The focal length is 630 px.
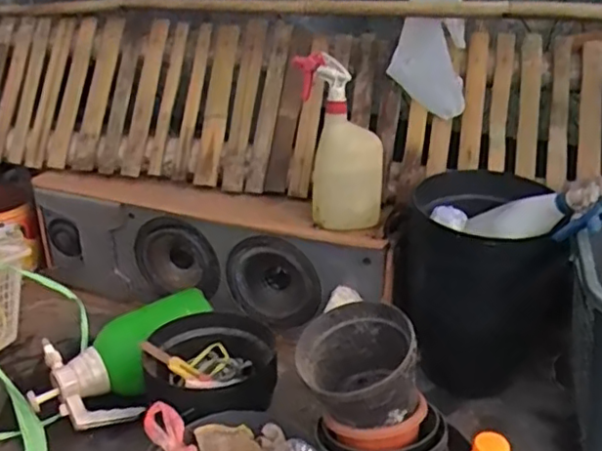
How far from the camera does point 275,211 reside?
1072 millimetres

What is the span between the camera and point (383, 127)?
1.119 meters

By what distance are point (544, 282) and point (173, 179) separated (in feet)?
2.154

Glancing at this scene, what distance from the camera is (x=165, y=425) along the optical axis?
71.6 cm

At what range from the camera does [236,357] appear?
2.929ft

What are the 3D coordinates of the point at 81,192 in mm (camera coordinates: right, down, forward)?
(-391, -58, 1117)

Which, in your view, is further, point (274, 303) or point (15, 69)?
point (15, 69)

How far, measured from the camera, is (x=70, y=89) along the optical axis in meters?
1.372

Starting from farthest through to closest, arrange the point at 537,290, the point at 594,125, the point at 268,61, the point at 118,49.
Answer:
the point at 118,49 → the point at 268,61 → the point at 594,125 → the point at 537,290

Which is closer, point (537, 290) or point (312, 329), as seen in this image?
point (312, 329)

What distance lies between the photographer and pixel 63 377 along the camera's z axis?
89.9 cm

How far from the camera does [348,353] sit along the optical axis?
0.742m

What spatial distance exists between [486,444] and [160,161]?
0.809 metres

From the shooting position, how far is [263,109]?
3.842 feet

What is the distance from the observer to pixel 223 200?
1099mm

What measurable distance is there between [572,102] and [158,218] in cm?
74.2

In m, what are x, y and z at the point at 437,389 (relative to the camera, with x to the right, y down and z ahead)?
(0.217, 0.260, 0.998)

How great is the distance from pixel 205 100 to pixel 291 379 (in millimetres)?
558

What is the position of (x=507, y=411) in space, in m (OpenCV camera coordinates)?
(0.314, 0.283, 0.952)

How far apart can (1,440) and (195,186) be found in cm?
49.9

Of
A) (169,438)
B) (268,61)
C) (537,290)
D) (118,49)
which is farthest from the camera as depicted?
(118,49)

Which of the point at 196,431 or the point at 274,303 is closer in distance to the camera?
the point at 196,431

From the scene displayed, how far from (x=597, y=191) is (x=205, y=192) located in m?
0.637
